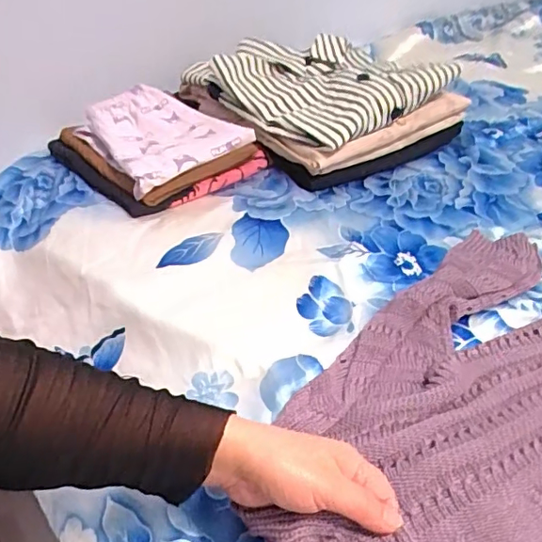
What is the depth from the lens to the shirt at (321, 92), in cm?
88.6
